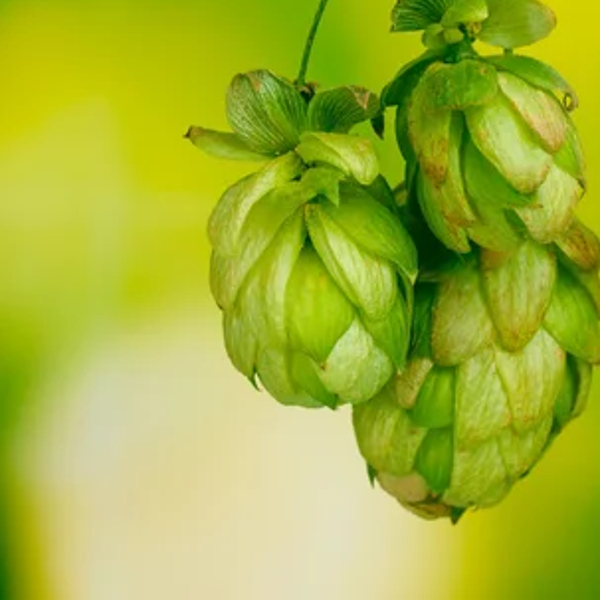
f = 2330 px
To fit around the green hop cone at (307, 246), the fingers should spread 0.8in.
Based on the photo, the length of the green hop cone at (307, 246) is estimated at 1.4in.
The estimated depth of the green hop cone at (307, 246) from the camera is 9.7in.
